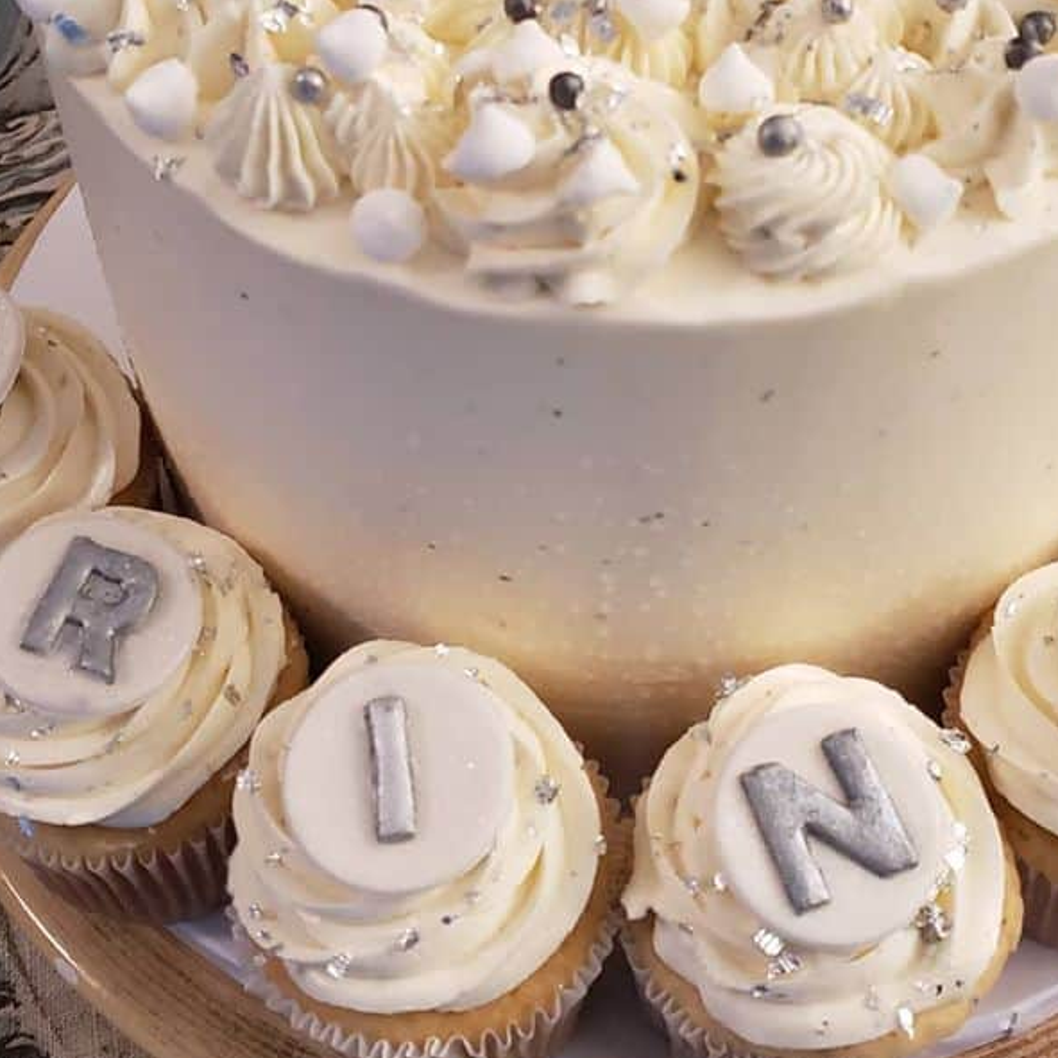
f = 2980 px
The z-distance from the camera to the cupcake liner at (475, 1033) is 19 inches.
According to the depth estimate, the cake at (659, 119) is 17 inches from the camera.
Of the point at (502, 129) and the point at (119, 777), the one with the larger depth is the point at (119, 777).
